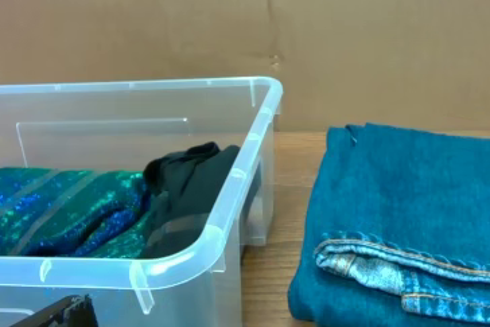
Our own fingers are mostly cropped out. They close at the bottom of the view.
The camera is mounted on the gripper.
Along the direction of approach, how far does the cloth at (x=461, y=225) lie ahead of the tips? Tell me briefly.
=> 0.217m from the fingertips.
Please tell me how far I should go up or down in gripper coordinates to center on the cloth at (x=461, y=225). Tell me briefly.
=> The gripper should go 0.115m down.
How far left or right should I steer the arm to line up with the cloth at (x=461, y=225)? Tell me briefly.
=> 0.126m to the right, more or less.
